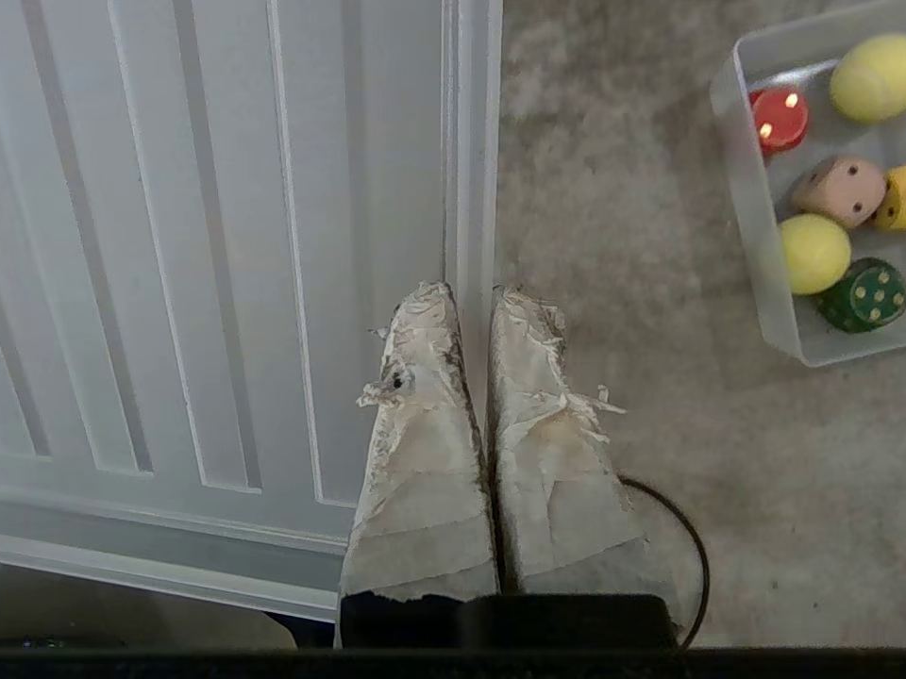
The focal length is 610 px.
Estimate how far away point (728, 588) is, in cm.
57.4
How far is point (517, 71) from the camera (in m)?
0.551
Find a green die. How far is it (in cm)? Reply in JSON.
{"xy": [863, 303], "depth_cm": 49.4}
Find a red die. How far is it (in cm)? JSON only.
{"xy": [779, 105], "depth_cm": 48.6}
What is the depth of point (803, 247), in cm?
48.9
